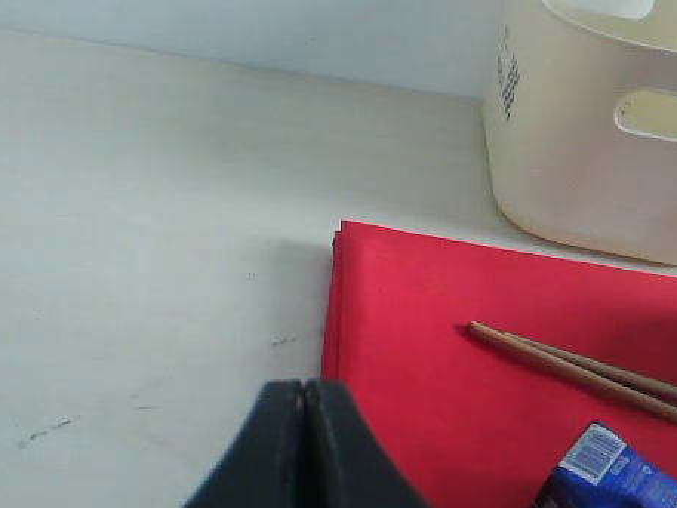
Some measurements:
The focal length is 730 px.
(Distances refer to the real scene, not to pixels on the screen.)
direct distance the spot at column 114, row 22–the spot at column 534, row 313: 46 centimetres
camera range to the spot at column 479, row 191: 55 centimetres
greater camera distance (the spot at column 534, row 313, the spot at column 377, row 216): the spot at column 377, row 216
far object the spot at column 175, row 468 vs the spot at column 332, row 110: the spot at column 332, row 110
